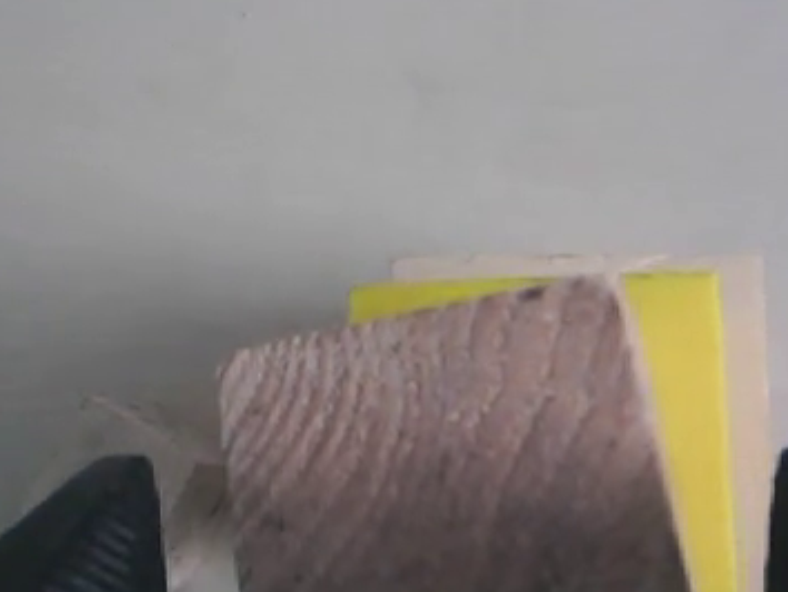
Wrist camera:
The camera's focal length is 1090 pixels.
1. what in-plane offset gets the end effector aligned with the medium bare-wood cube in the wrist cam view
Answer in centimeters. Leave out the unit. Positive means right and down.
(0.0, 0.4)
